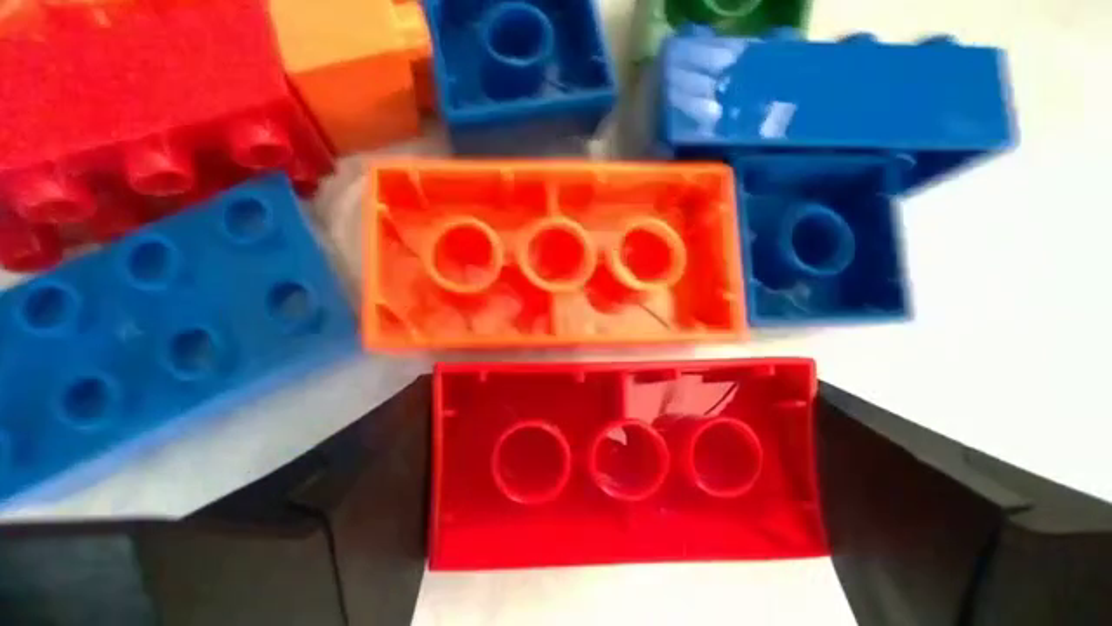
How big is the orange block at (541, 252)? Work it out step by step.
Real span ~ 5.3 cm
Edges: (365, 255), (738, 250)
Span in pixels = sqrt((738 - 365)**2 + (255 - 250)**2) = 373 px
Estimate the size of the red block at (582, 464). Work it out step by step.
Real span ~ 6.0 cm
Edges: (435, 467), (814, 461)
Span in pixels = sqrt((814 - 435)**2 + (467 - 461)**2) = 379 px
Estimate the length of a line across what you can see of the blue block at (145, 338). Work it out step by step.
Real span ~ 3.2 cm
Edges: (104, 247), (180, 415)
Span in pixels = sqrt((180 - 104)**2 + (415 - 247)**2) = 184 px
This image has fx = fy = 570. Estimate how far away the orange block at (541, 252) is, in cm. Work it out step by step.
Depth = focal length * real span / span in pixels = 570 * 5.3 / 373 = 8.1 cm
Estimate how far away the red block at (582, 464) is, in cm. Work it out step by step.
Depth = focal length * real span / span in pixels = 570 * 6.0 / 379 = 9.0 cm
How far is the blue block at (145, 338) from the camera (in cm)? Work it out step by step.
Depth = focal length * real span / span in pixels = 570 * 3.2 / 184 = 9.9 cm
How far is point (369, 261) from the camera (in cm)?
7.8
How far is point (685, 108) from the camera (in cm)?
8.3
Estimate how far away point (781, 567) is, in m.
0.115
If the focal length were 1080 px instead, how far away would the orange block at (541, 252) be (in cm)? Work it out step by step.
Depth = focal length * real span / span in pixels = 1080 * 5.3 / 373 = 15.3 cm
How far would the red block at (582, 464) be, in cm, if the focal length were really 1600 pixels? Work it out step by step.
Depth = focal length * real span / span in pixels = 1600 * 6.0 / 379 = 25.3 cm
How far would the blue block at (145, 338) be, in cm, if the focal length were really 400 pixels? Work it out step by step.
Depth = focal length * real span / span in pixels = 400 * 3.2 / 184 = 7.0 cm
